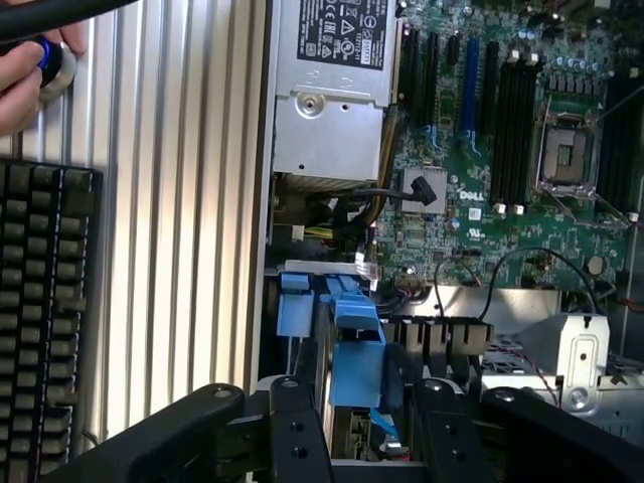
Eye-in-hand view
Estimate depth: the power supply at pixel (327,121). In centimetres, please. About 22.9 cm.
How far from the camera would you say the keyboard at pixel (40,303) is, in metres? Somewhere near 0.341 m.
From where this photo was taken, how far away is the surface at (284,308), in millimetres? About 244 mm from the camera.
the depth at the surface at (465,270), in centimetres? It's about 41.1 cm away.
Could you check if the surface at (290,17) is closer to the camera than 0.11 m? No.
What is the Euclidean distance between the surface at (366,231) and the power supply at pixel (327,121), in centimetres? It's about 13.1 cm.
